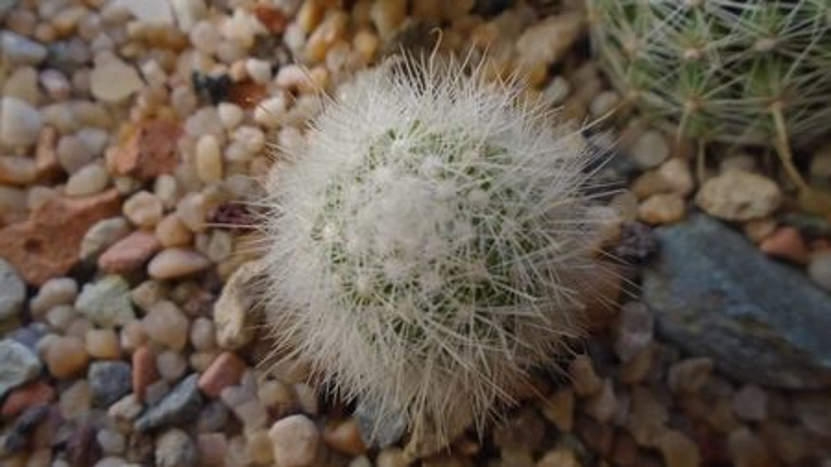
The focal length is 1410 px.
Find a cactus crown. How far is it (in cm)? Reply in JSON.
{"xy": [427, 244], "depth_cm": 13.4}
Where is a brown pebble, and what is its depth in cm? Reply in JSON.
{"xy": [148, 150], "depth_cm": 17.7}
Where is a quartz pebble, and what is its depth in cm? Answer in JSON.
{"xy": [176, 263], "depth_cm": 16.8}
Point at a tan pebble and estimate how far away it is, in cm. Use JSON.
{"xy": [739, 196], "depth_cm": 16.3}
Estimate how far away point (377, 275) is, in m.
0.14
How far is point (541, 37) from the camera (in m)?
0.17
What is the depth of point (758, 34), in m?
0.15
